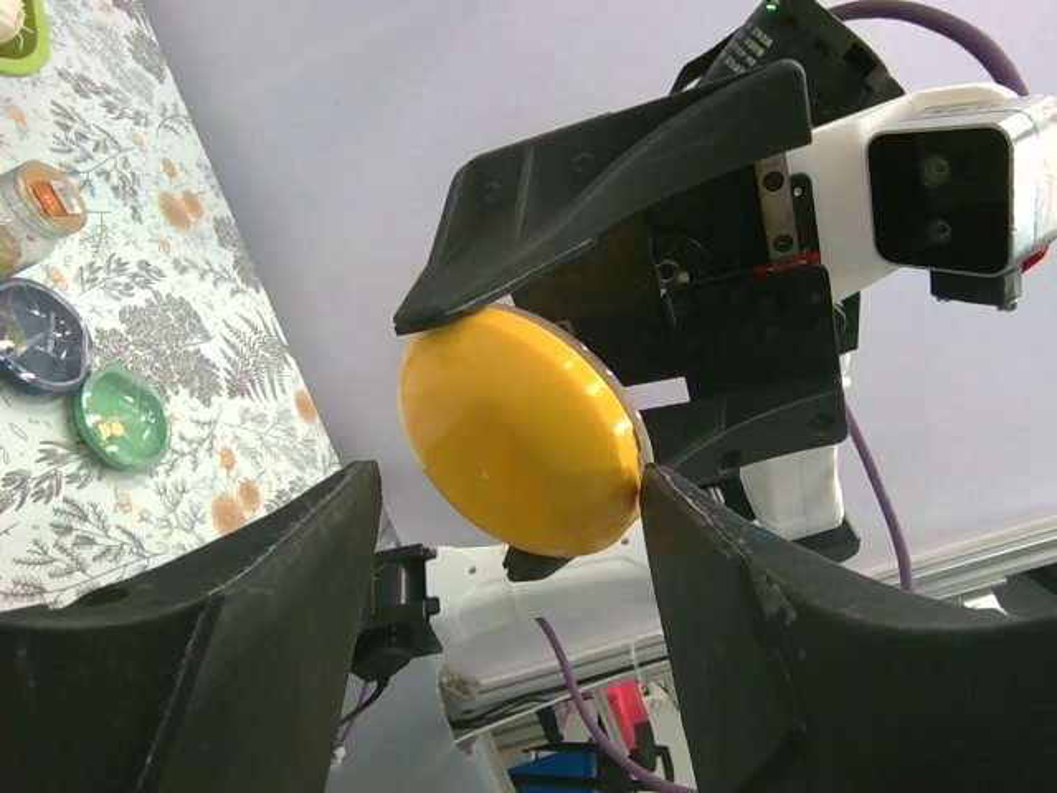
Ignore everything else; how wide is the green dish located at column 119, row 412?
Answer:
~0.070m.
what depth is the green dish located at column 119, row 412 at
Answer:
~0.445m.
